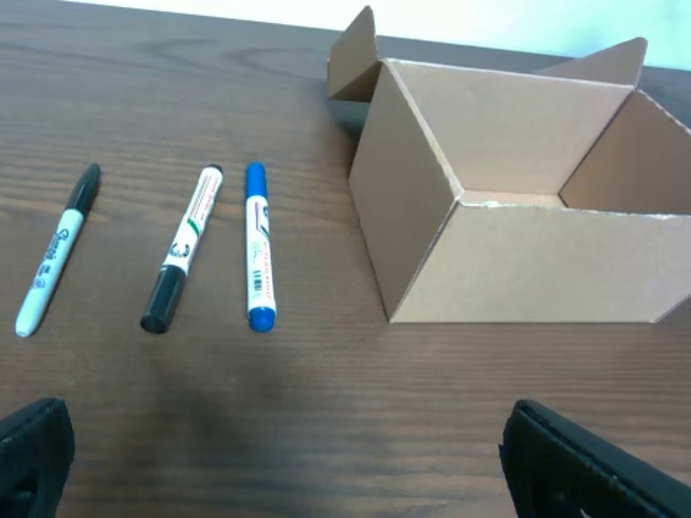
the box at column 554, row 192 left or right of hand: right
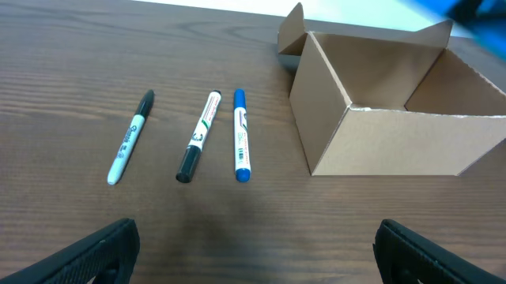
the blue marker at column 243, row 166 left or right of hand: left
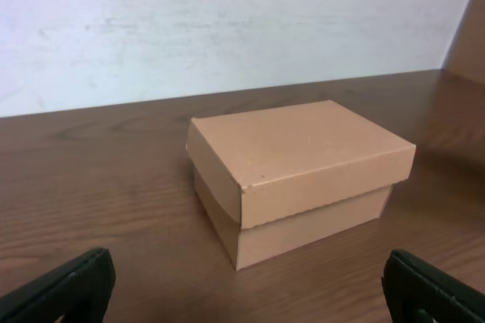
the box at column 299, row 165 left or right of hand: right
